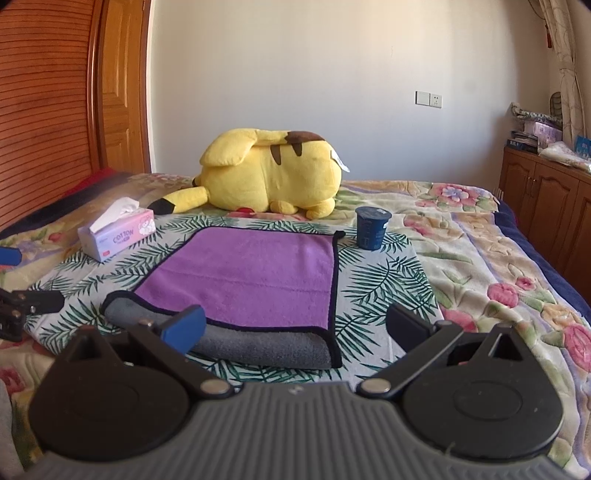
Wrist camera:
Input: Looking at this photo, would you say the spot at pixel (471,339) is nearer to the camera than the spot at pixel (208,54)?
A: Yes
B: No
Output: A: Yes
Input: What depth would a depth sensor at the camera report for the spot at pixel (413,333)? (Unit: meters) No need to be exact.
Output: 0.1 meters
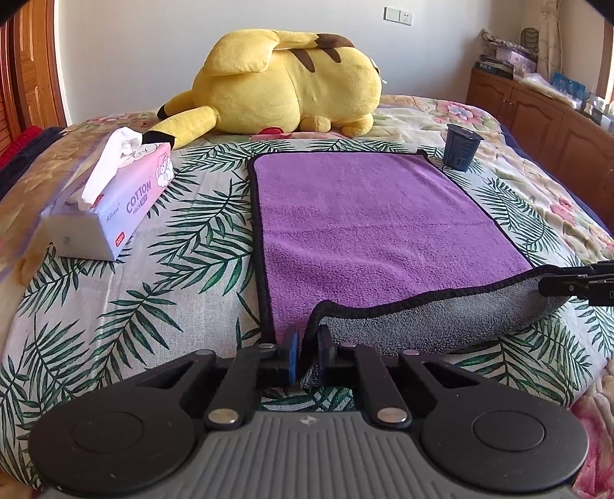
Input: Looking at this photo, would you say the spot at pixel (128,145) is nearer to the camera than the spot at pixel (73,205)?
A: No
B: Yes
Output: A: No
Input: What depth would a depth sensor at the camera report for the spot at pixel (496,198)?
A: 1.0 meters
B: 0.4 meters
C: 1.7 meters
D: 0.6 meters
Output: B: 0.4 meters
